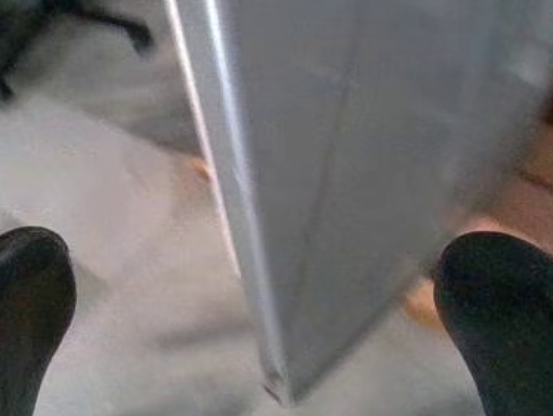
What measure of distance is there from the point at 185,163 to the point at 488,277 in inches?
41.53

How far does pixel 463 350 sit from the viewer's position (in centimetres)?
10.0

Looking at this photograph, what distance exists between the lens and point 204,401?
0.815 meters

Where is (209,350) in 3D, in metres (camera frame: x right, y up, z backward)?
(-0.099, -0.206, -0.865)

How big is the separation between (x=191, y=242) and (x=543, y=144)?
1.761 feet

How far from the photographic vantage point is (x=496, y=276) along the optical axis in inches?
3.47

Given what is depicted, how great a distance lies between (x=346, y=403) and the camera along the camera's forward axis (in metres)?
0.799

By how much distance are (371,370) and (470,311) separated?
766mm

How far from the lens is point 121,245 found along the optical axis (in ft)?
3.299

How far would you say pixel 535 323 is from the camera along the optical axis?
0.258 ft

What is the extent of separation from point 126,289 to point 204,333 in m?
0.158

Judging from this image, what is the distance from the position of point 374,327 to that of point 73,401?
1.452 feet

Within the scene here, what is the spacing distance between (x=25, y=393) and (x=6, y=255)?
20mm

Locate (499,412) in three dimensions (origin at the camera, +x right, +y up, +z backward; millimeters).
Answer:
(32, -30, -90)

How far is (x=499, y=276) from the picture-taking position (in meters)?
0.087

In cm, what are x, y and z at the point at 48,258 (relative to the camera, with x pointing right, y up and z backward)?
(-3.5, -0.8, -9.0)

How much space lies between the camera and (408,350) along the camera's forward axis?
0.842 metres

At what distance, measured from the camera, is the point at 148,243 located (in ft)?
3.288
